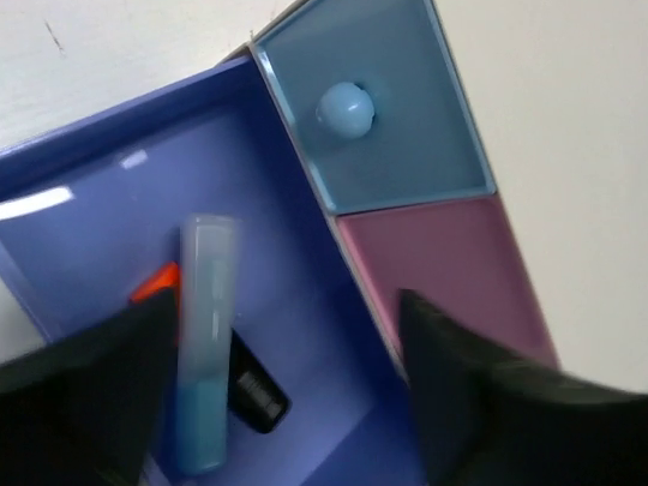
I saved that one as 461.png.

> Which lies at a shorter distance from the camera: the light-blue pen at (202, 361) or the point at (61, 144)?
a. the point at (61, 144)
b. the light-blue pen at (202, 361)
a.
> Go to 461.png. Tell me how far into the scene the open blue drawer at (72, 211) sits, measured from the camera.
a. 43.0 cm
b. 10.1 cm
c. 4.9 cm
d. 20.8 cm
d.
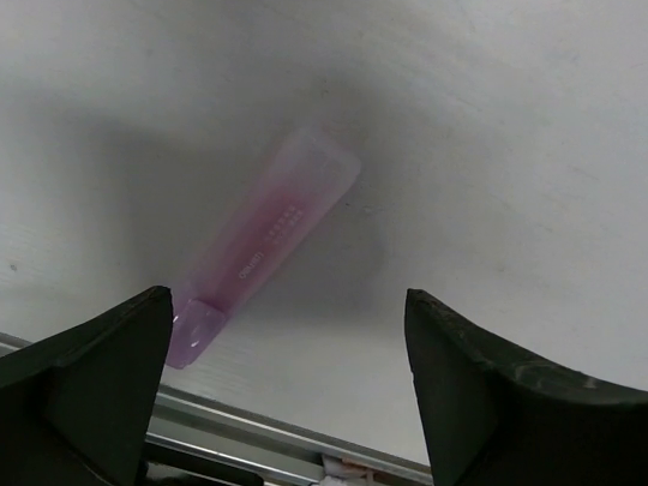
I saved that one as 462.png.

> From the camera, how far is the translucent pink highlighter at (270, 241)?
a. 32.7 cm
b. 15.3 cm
b.
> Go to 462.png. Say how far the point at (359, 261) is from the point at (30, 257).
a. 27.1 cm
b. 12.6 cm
b.
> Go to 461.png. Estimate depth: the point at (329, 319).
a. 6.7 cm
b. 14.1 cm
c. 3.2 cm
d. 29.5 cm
d.
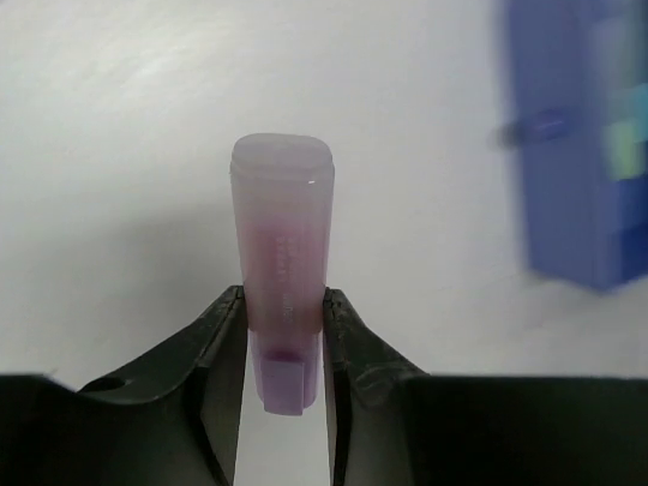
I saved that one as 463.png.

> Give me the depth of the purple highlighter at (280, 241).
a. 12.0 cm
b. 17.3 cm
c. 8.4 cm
a.
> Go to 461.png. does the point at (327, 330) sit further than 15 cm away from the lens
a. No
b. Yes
b.
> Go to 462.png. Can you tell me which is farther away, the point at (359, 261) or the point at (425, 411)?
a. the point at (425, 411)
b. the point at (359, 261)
b.
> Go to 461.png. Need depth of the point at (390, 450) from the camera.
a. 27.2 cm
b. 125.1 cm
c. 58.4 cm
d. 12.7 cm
a.
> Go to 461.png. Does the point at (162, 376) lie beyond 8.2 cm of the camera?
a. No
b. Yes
b.
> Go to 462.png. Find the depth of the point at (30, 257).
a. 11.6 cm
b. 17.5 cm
b.
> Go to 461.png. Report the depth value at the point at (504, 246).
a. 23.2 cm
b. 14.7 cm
b.
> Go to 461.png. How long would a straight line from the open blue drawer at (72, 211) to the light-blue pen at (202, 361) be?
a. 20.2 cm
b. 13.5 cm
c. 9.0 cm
c.
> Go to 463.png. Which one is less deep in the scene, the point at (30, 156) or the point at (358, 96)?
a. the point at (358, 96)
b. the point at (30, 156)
b.
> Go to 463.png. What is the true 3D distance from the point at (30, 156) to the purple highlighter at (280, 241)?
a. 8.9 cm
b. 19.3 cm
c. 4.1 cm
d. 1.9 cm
b.
